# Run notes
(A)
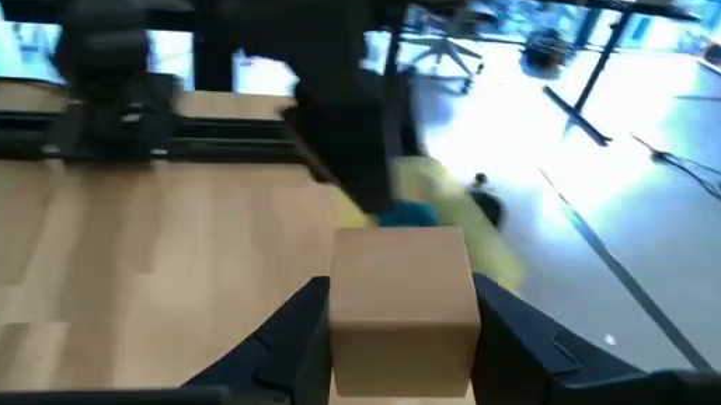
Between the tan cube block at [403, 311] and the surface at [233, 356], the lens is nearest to the surface at [233, 356].
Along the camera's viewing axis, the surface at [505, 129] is 2.855 m out.
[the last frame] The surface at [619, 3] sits 2.358 m from the camera.
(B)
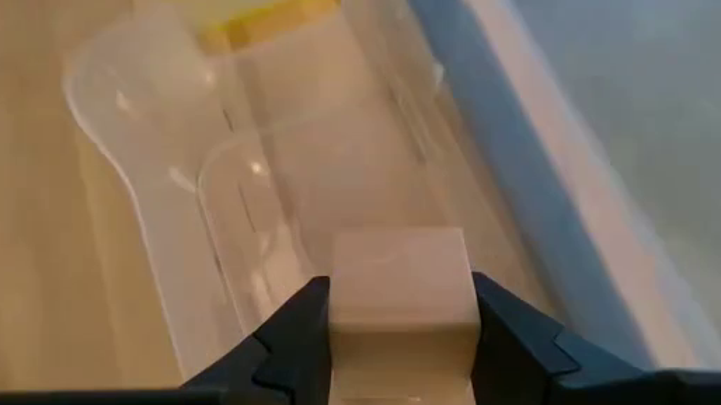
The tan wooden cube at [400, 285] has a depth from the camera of 0.092 m.
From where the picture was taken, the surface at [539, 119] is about 0.200 m away.
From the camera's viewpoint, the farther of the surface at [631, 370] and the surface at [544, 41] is the surface at [544, 41].
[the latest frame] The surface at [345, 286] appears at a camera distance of 0.092 m.
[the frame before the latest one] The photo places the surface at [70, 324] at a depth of 0.345 m.
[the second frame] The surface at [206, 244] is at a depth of 0.208 m.
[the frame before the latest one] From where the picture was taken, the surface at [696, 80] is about 4.381 m away.
